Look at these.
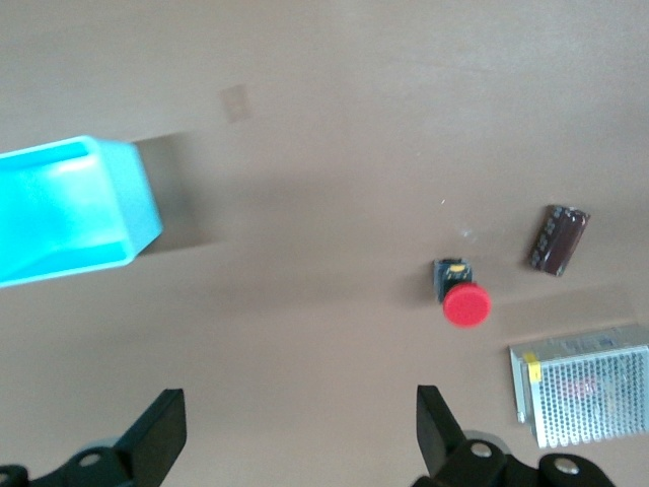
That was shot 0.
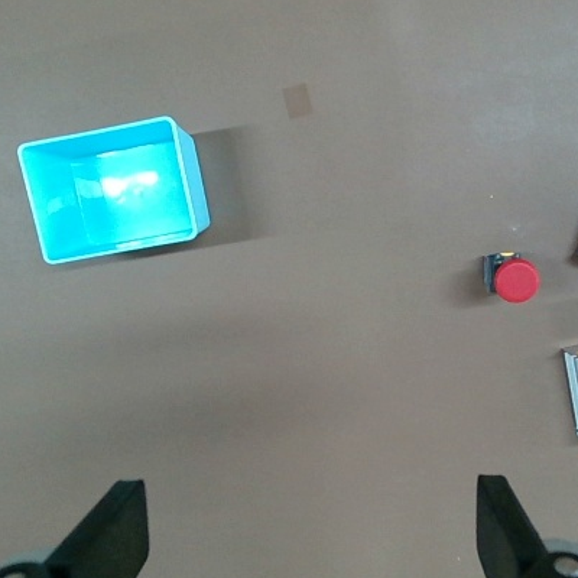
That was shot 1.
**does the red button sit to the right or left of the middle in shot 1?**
right

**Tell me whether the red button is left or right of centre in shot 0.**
right

